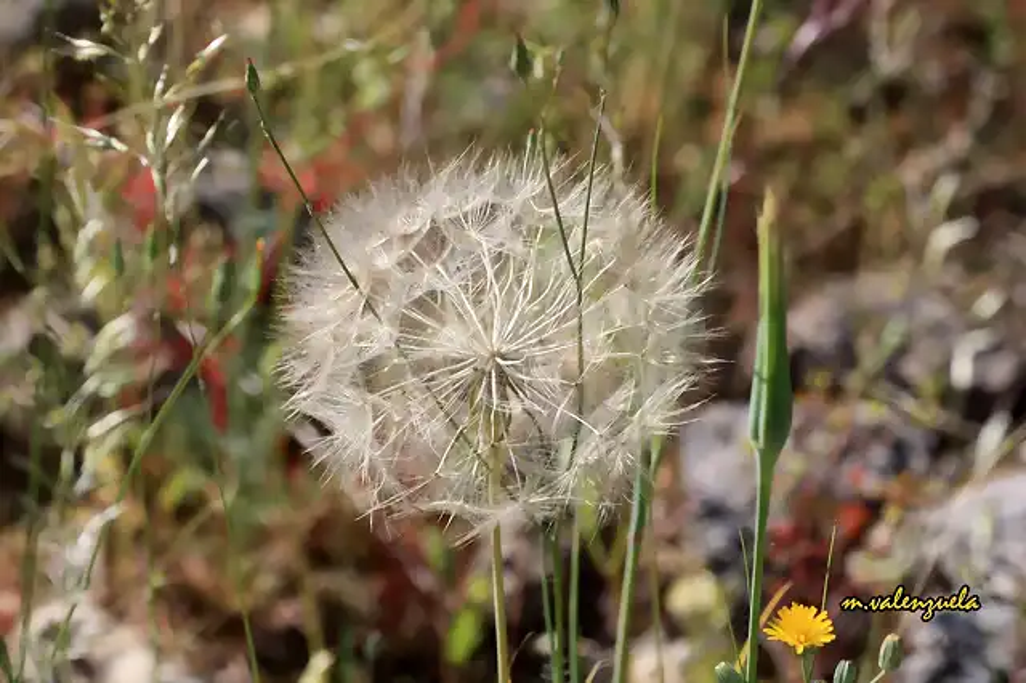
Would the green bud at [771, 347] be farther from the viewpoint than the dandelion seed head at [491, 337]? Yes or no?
No

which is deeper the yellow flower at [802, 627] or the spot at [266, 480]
The spot at [266, 480]

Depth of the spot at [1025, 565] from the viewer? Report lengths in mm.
Approximately 524 millimeters

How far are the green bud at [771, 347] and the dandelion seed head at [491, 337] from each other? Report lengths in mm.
Approximately 97 millimeters

